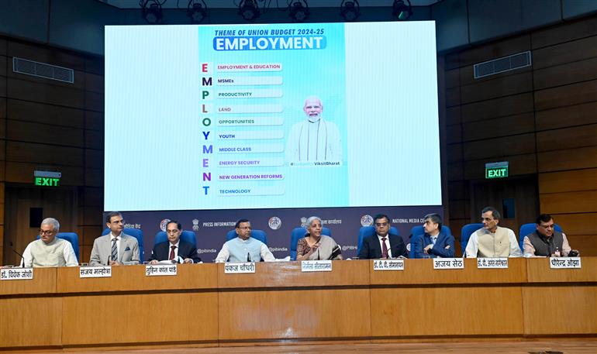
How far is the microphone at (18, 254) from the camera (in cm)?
828.9
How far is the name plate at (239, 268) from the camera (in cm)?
499.2
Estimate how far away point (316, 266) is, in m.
5.02
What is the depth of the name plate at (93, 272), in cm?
492.6
